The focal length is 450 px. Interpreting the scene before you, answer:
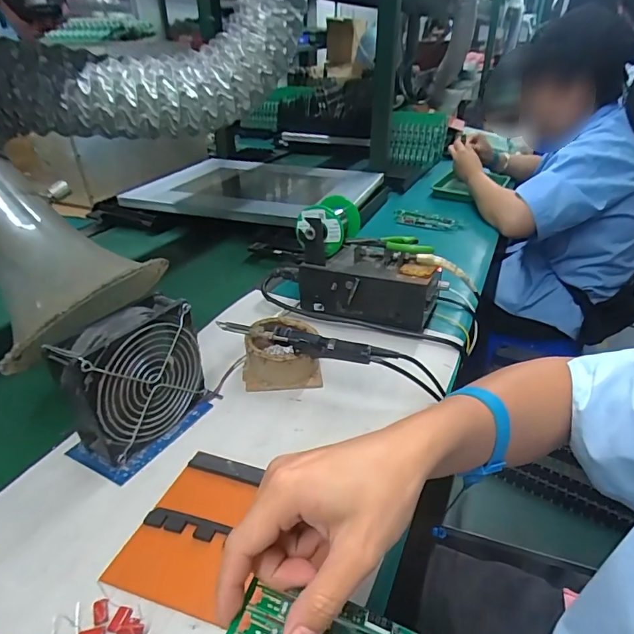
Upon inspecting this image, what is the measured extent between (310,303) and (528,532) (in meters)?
0.473

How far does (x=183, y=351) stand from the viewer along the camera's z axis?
436 mm

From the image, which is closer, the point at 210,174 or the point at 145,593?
the point at 145,593

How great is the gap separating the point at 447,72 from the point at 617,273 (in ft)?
4.522

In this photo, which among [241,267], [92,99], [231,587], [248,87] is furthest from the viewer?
[241,267]

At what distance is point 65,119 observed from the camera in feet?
1.547

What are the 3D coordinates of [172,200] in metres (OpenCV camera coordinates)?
(-0.283, -0.222, 0.933)

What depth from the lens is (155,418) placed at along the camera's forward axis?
43.1 centimetres

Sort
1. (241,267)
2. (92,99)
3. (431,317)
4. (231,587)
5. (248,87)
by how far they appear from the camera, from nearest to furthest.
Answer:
(231,587) → (92,99) → (248,87) → (431,317) → (241,267)

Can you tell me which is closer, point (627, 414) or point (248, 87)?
point (627, 414)

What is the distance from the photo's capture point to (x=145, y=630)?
0.935ft

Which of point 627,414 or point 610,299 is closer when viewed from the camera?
point 627,414

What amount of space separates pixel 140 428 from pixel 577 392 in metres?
0.391

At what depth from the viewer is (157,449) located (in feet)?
1.401

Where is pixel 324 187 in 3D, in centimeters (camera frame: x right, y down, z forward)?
(2.3, -30.0, 110.3)

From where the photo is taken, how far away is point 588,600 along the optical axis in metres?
0.324

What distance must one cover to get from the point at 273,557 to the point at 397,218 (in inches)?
32.39

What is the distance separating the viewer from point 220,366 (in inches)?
21.03

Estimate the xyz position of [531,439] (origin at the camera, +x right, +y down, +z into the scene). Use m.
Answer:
(0.185, 0.106, 0.365)

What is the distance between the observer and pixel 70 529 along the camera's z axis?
35.1 centimetres

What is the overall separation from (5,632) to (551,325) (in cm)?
113.4

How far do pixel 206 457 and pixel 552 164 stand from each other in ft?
2.938

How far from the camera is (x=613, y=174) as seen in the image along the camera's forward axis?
2.963ft
